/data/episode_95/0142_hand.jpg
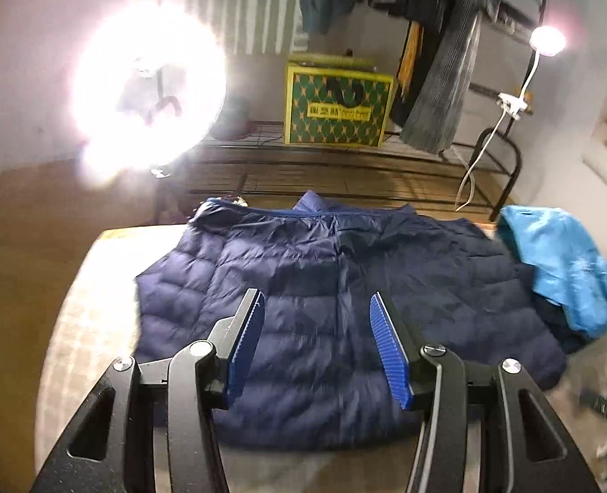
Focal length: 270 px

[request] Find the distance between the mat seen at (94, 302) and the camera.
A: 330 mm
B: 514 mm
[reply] A
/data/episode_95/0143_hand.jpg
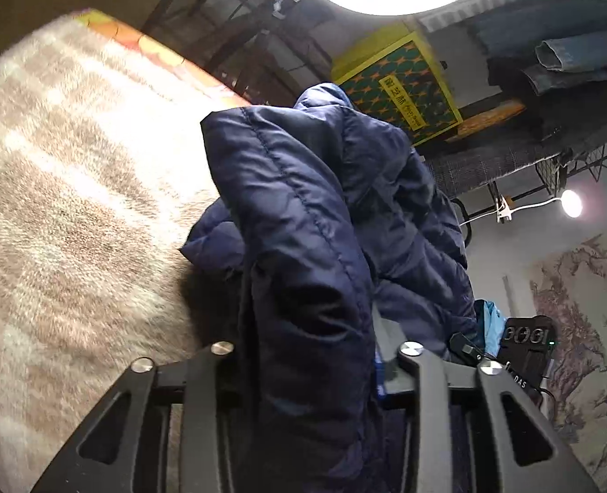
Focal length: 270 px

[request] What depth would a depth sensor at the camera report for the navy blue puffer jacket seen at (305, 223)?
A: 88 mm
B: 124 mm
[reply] A
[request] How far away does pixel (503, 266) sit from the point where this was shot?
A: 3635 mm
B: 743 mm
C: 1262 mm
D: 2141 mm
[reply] C
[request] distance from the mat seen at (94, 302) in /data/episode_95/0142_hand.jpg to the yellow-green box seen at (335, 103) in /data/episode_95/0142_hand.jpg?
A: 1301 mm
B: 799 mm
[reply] B
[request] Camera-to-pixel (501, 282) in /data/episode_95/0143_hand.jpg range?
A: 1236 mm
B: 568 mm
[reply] A
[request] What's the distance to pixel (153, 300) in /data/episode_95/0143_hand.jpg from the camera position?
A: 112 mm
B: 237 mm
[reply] A
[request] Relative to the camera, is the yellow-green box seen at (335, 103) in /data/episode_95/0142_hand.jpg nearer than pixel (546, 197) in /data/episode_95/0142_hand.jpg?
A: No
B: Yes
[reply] B
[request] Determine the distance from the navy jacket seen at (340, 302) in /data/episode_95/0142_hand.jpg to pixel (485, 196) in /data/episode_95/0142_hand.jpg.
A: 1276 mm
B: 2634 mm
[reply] A
